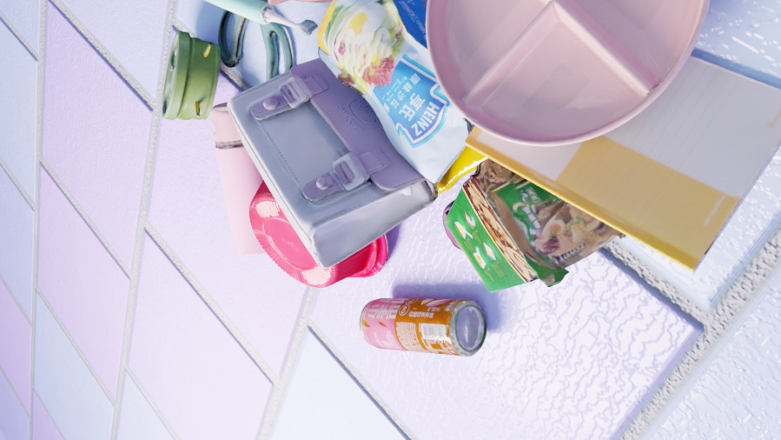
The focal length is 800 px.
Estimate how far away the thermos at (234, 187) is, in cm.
105.6
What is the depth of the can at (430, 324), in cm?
86.8
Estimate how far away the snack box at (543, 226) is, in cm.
70.3
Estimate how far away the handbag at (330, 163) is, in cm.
82.3
